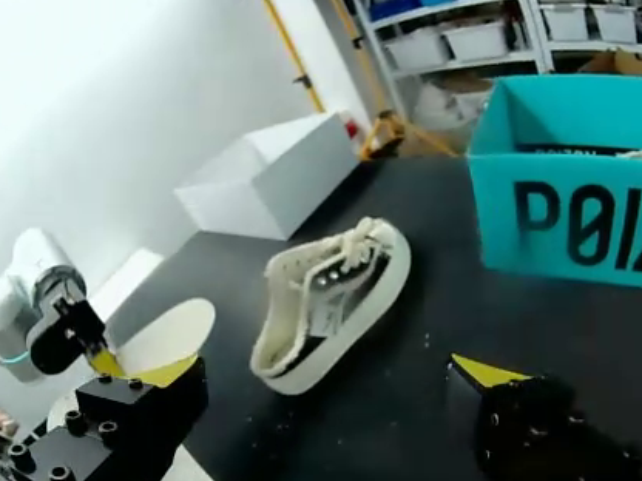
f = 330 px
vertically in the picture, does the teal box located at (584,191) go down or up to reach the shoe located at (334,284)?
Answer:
down
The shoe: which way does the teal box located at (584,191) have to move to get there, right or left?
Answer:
left
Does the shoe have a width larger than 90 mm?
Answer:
yes
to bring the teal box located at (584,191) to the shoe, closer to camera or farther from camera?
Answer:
farther
